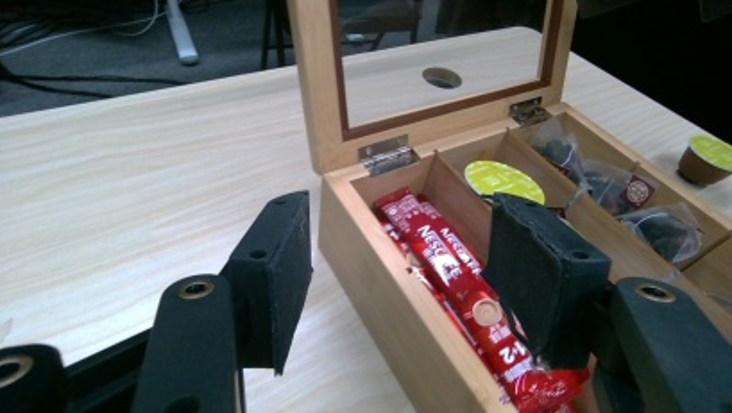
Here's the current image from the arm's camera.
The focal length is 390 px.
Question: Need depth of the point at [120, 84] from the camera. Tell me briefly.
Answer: Looking through the camera, the point at [120, 84] is about 1.396 m away.

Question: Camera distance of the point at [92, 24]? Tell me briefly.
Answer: Seen from the camera, the point at [92, 24] lies at a depth of 1.623 m.

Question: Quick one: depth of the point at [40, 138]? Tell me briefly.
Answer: The range from the camera to the point at [40, 138] is 0.326 m.

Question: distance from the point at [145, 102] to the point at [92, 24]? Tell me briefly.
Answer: Between the point at [145, 102] and the point at [92, 24], the distance is 1.698 m.

